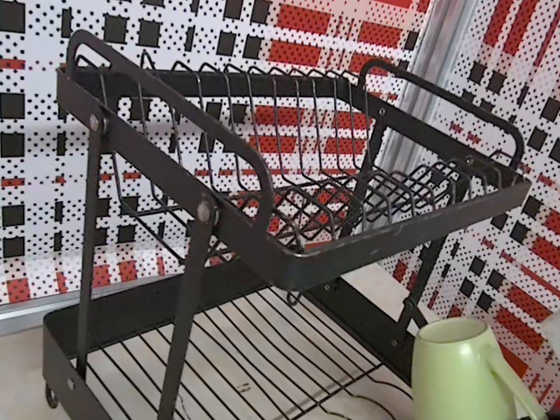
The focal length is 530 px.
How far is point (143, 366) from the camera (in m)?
0.482
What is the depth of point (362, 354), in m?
0.571
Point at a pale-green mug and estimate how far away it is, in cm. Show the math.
Pixel: (472, 392)
Endpoints: (414, 406), (529, 393)
Size in the image = √((529 − 414)² + (406 − 393)²) = 116 px
Real size ≈ 8.8 cm
Depth = focal length × real size ÷ size in the image = 530 × 8.8 ÷ 116 = 40.2 cm
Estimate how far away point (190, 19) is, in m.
0.492
